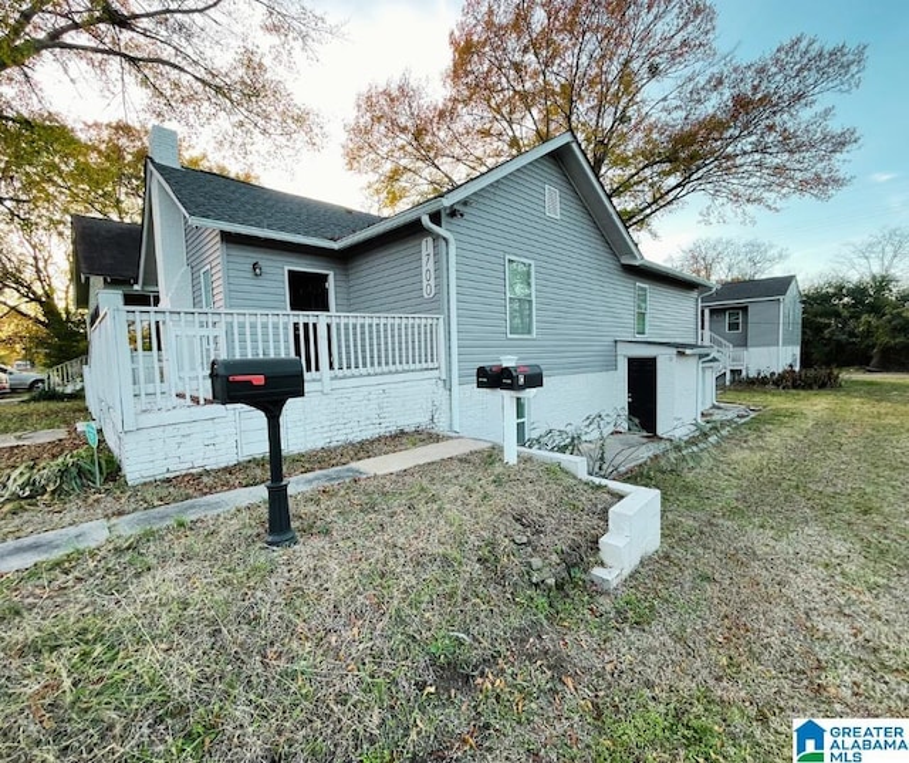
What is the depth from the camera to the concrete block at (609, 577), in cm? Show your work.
Edges: (589, 573), (623, 579)
True span across the line of sight ≈ 25.5 cm
Span in pixels = √((623 − 589)² + (579 − 573)²) = 35 px
Focal length ≈ 420 px
Distance from the camera = focal length × true span ÷ span in pixels = 420 × 25.5 ÷ 35 = 306.0 cm
